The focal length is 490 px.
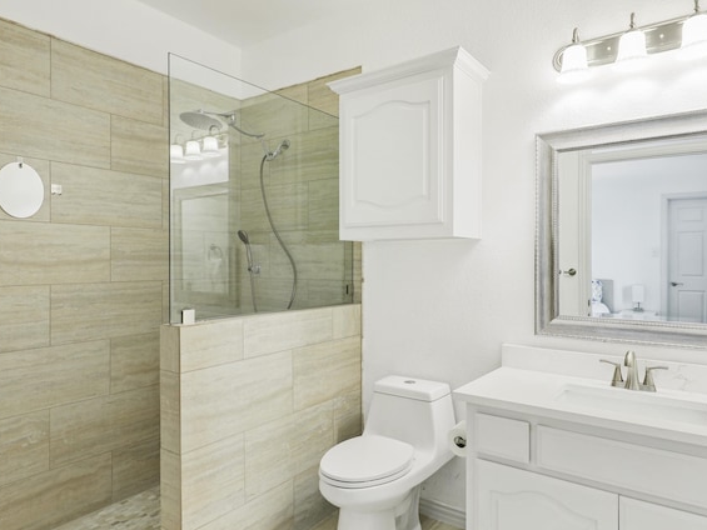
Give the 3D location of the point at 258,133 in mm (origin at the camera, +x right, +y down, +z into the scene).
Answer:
(-421, -584, 2170)

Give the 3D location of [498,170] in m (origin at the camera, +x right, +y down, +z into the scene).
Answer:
(0.66, -0.43, 2.25)

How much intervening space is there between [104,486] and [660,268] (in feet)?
9.04

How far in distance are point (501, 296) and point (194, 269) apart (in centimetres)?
134

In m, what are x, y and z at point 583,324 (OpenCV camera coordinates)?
(0.94, 0.24, 2.05)

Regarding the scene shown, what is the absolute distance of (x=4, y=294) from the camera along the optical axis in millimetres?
2140

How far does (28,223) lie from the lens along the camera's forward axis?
2217mm

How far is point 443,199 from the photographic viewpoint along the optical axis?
2062mm

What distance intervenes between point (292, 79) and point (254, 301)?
61.2 inches

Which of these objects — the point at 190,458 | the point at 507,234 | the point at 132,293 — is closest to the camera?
the point at 190,458

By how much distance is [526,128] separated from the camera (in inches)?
85.8

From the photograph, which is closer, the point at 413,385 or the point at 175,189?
the point at 175,189

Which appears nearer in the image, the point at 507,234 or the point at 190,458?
the point at 190,458

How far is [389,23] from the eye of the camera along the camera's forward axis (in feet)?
8.56

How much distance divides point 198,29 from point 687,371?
10.0 ft

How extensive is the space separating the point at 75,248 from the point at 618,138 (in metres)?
2.48

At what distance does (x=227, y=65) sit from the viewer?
3.19 metres

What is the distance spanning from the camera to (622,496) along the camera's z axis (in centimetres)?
149

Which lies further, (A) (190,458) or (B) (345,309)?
(B) (345,309)

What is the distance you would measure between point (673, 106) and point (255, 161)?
5.43ft

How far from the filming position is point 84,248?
243cm

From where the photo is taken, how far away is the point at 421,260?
249 centimetres

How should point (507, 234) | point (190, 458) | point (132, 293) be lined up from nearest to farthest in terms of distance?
point (190, 458) < point (507, 234) < point (132, 293)
